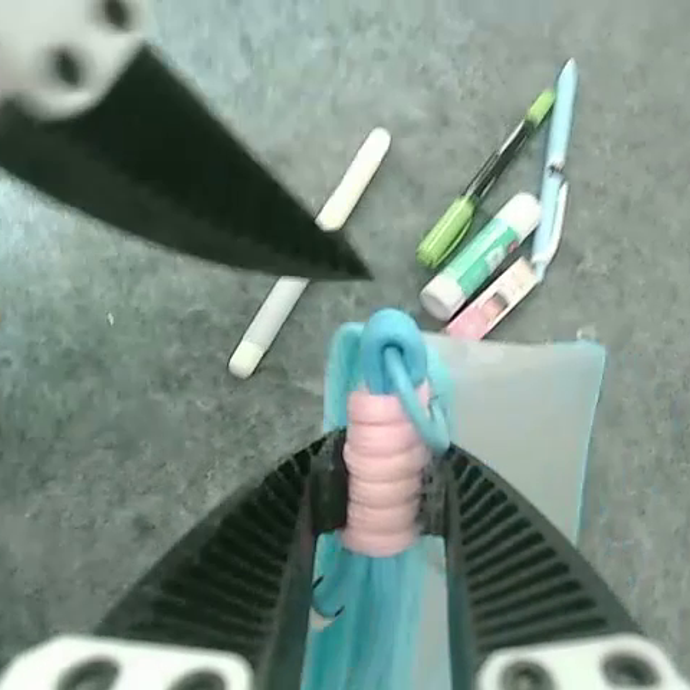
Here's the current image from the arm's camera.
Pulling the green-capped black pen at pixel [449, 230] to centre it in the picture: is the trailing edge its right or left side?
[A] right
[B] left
A
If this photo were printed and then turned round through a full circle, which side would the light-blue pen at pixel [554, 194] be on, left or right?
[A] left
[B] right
B
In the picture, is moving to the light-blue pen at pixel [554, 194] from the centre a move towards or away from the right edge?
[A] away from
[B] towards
B
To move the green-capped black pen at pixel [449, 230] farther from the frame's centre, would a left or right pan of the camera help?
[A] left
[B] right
A
